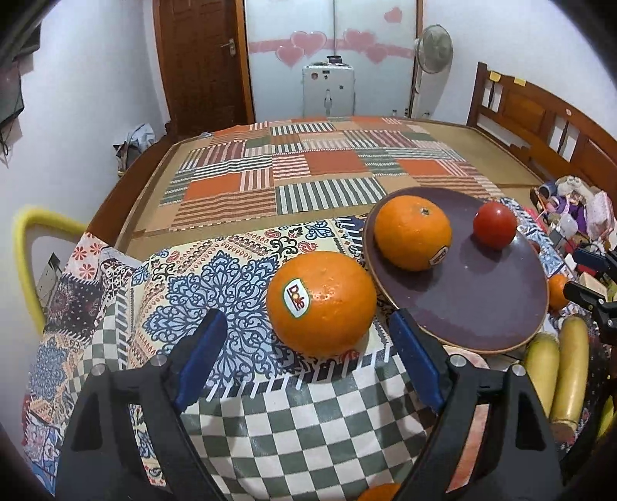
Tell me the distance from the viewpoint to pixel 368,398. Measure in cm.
~12 cm.
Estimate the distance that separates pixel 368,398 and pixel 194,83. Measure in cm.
~274 cm.
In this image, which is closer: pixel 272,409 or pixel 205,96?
Pixel 272,409.
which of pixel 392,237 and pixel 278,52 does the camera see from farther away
Pixel 278,52.
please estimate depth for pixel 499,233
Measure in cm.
~17 cm.
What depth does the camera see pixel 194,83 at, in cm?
~179 cm.
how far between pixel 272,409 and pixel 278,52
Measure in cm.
~208 cm.
